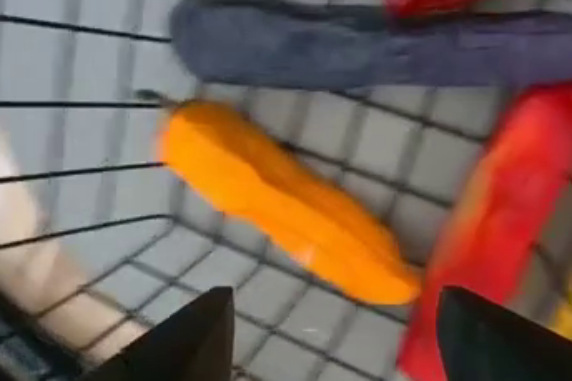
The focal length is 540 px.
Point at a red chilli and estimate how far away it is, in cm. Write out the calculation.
Position in the image: (501, 218)
Endpoints: (456, 208), (533, 244)
Size in pixels = √((533 − 456)² + (244 − 208)²) = 85 px
True size ≈ 3.2 cm
Depth = focal length × true size / size in pixels = 540 × 3.2 / 85 = 20.3 cm
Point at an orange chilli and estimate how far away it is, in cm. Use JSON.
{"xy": [285, 203], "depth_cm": 24.0}
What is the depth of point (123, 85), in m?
0.299
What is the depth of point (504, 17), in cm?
19.8
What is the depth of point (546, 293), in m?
0.239
